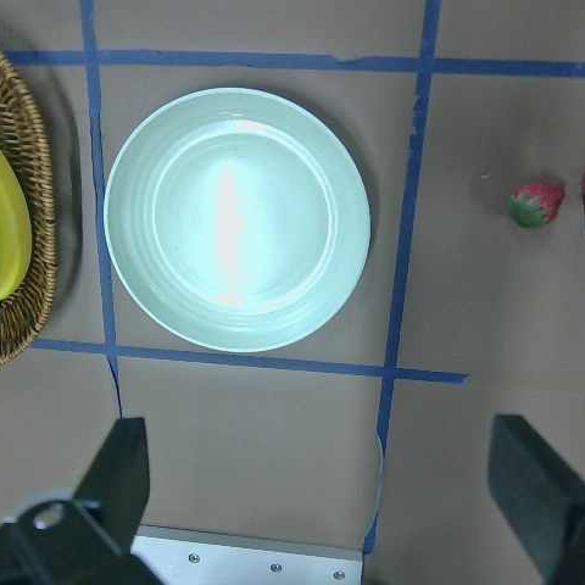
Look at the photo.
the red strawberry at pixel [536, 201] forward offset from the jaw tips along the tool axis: 0.24 m.
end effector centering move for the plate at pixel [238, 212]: Left 0.05 m, up 0.04 m.
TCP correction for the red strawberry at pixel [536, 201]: Right 0.16 m, up 0.05 m.
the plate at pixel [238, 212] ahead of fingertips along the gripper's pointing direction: 0.29 m.
